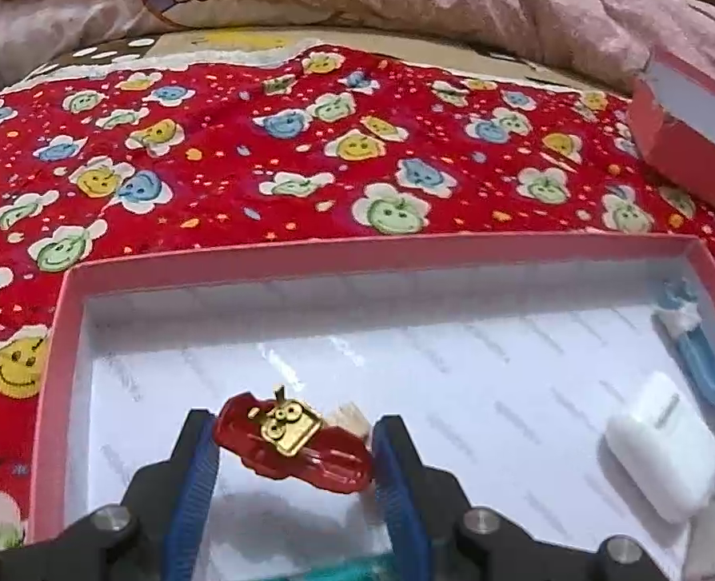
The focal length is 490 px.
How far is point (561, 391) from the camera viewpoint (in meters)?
0.177

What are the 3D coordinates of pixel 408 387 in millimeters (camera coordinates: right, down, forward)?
(18, 33, 168)

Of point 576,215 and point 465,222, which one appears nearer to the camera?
point 465,222

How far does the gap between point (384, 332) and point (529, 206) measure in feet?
0.476

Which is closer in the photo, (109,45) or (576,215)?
(576,215)

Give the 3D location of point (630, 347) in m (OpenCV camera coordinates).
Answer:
(0.125, 0.025, 0.197)

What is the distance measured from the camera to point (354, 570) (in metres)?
0.112

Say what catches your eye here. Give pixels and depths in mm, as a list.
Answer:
- bed [168, 155]: 264 mm
- hair clip [292, 452]: 108 mm
- pink-rimmed tray [56, 395]: 117 mm

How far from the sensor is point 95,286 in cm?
14.3

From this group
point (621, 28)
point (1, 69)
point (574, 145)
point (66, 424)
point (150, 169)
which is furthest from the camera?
point (621, 28)

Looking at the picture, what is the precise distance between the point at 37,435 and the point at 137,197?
0.160 m

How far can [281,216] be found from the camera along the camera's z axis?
0.228 meters

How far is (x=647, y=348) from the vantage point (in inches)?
7.83

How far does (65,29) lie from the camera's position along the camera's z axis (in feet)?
1.519

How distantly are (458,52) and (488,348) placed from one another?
0.493 metres

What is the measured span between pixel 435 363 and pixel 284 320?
57mm

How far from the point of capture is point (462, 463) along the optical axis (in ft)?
0.503

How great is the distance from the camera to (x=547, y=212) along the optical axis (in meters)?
0.267
